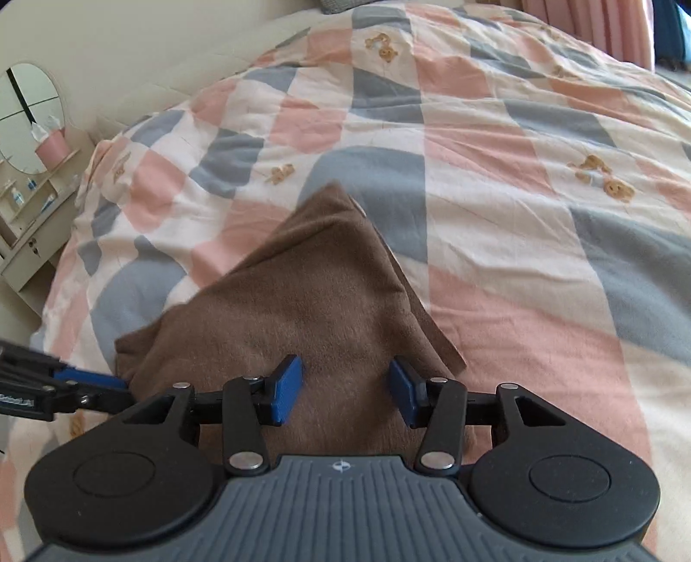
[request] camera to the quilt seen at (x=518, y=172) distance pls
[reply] about 25.4 cm
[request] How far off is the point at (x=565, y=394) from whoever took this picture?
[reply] about 13.2 cm
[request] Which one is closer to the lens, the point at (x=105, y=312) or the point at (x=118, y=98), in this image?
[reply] the point at (x=105, y=312)
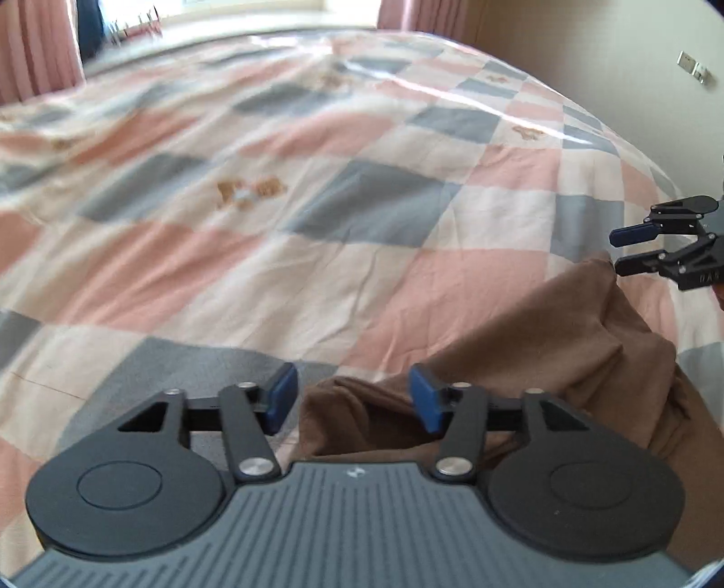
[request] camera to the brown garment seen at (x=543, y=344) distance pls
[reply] about 20.9 cm
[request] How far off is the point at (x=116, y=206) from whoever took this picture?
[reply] about 26.9 cm
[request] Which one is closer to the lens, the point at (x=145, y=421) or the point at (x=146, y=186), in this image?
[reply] the point at (x=145, y=421)
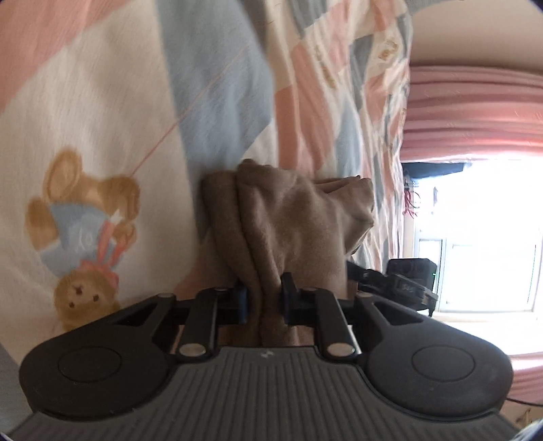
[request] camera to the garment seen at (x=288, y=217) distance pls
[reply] about 15.5 cm
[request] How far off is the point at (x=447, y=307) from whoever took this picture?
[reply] about 205.5 cm
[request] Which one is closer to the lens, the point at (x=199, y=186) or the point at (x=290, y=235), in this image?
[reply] the point at (x=199, y=186)
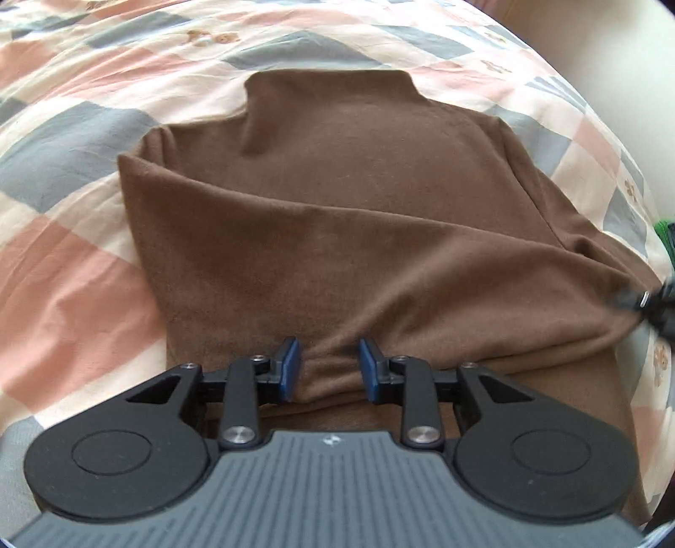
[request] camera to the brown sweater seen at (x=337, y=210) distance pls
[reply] about 18.3 cm
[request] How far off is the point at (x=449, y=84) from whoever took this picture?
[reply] about 32.5 cm
